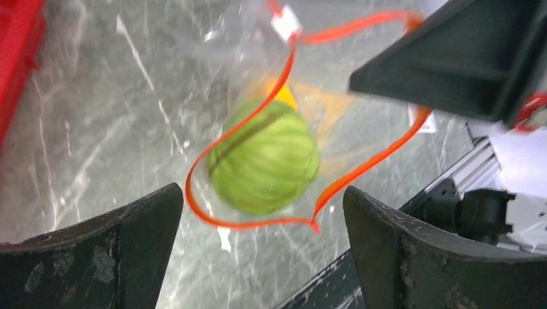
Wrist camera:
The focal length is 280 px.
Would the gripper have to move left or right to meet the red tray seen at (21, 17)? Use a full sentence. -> In this image, the red tray sits on the gripper's left.
